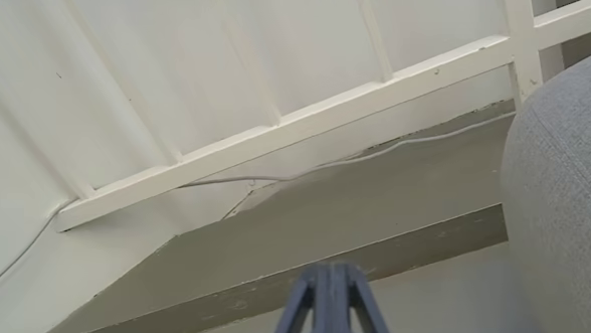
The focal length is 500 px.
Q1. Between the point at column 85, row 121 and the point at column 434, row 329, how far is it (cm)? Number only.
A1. 73

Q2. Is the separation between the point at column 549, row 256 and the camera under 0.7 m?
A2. Yes.

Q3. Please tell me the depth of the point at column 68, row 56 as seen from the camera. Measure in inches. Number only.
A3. 37

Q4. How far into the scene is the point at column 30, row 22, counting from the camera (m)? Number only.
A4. 0.89

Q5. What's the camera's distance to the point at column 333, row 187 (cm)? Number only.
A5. 98

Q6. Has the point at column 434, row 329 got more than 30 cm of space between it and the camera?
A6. Yes.

